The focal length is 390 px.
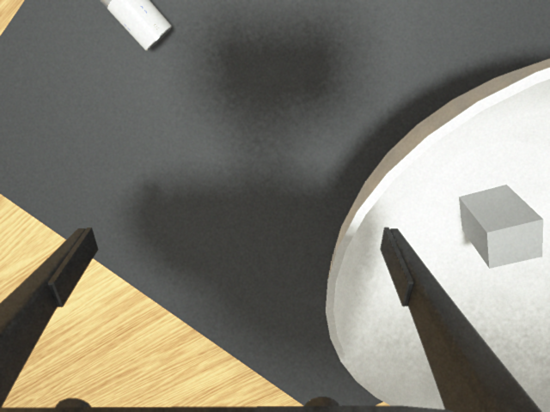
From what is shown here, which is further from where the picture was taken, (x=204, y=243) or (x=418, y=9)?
(x=204, y=243)

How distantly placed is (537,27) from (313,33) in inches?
3.60

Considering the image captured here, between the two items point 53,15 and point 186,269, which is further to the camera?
point 186,269

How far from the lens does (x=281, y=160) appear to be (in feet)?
0.625

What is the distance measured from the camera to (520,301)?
0.215 m

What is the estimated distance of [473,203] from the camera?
18.7 cm

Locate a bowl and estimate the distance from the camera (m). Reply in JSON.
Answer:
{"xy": [443, 245], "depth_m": 0.211}

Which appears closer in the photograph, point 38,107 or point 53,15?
point 53,15

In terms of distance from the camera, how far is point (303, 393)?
0.946 feet

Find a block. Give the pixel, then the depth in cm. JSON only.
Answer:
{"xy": [501, 226], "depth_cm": 16.9}

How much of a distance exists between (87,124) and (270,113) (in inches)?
3.40

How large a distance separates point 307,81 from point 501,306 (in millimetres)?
165

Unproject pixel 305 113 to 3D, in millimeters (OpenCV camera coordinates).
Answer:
(14, -42, 178)

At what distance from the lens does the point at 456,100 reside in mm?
122

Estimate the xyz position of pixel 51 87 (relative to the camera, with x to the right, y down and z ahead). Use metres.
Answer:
(-0.100, -0.053, 0.174)

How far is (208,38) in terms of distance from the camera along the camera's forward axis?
0.162 metres

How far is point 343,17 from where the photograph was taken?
15.7 cm

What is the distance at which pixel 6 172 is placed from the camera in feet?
0.643

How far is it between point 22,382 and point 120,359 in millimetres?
83
